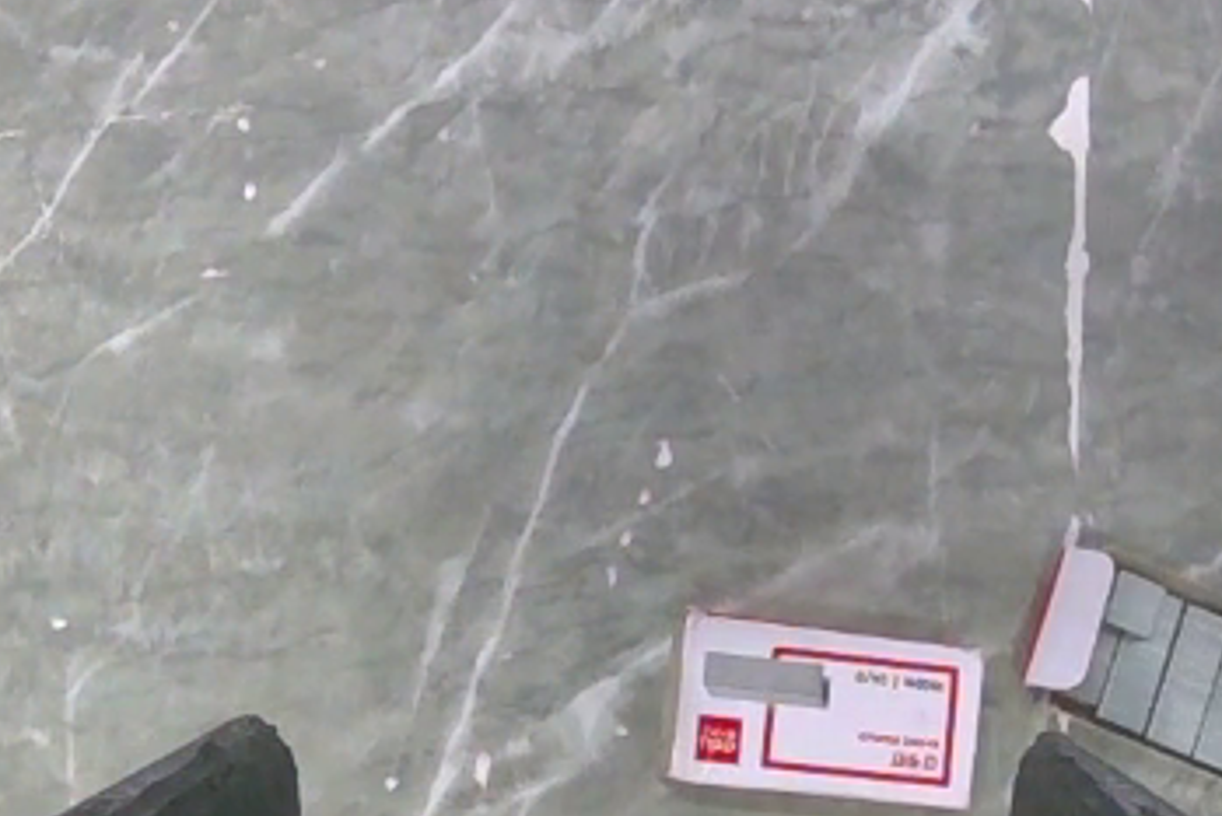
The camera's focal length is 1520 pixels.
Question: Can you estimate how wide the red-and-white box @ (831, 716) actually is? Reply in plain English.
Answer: The breadth of the red-and-white box @ (831, 716) is about 36 mm.

